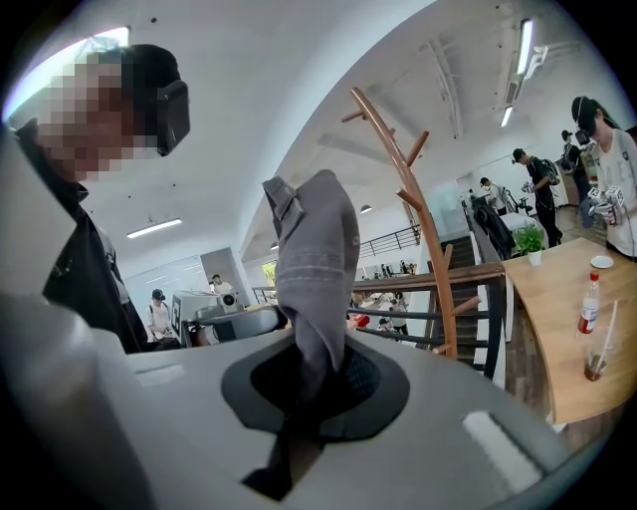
> Is pixel x=438, y=193 nearer to the point the photo was taken from than pixel x=249, y=229? Format: JSON
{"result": false}
> Does pixel x=414, y=127 lie farther from the camera than pixel x=367, y=233? Format: JSON
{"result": false}
> From where this photo was taken, how far away is pixel x=435, y=209? Answer in feet. No need to be exact. Format: JSON
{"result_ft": 18}
> By how much does the camera's distance to pixel x=402, y=125 exceed its distance to pixel x=316, y=136? Answer in feet. No need to be exact. Format: JSON
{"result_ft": 5}
